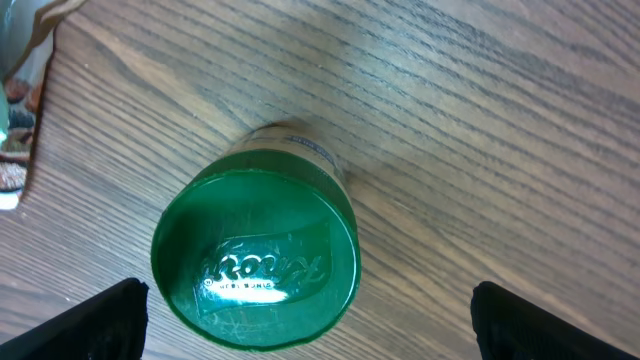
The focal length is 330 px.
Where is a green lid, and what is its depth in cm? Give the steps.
Location: (256, 253)
Endpoints: (152, 264), (356, 238)
Size in the image = √((356 − 152)² + (264 − 238)²) = 206 px
Actual size ≈ 6.2 cm
Distance = focal length × actual size / size in the image = 330 × 6.2 / 206 = 9.9 cm
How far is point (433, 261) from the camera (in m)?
0.193
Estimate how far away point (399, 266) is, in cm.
19.4
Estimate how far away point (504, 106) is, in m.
0.167
